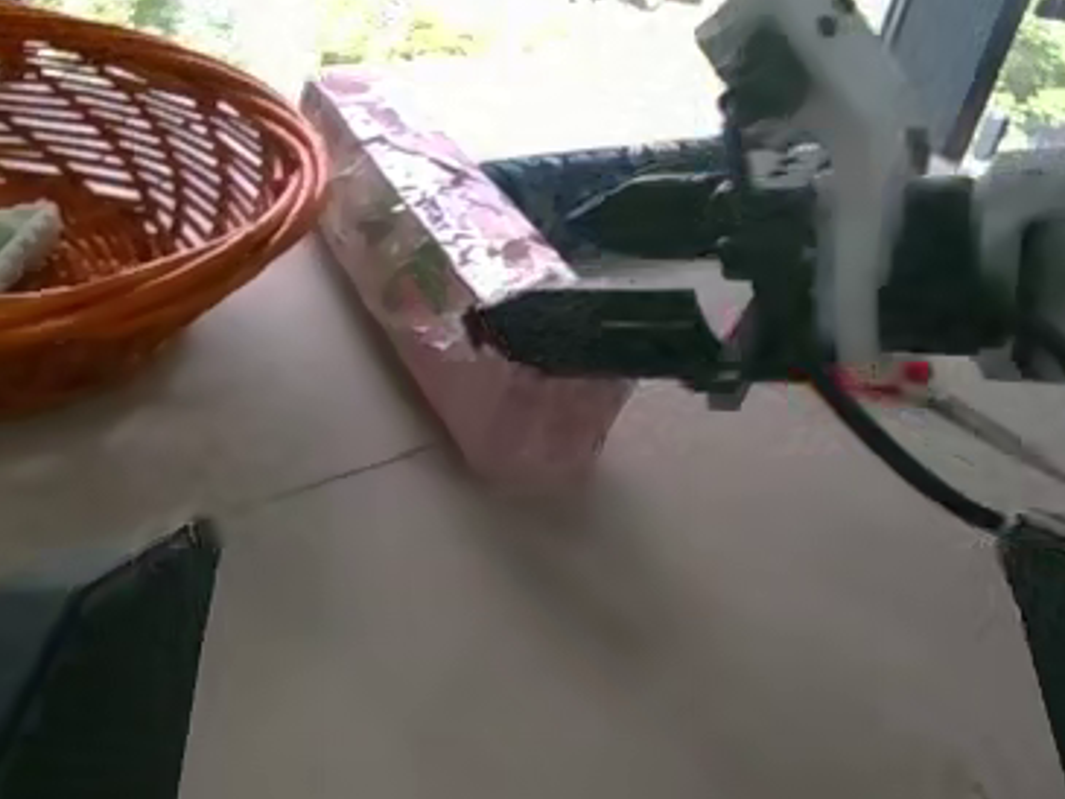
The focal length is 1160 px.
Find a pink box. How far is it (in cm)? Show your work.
Position in the image: (450, 298)
Edges: (377, 323), (530, 227)
Apparent size = √((530 - 377)² + (323 - 227)²) = 181 px
True size ≈ 7.1 cm
Distance from the camera = focal length × true size / apparent size = 1160 × 7.1 / 181 = 45.5 cm
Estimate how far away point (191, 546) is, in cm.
9.4
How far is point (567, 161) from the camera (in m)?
0.567
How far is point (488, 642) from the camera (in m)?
0.337
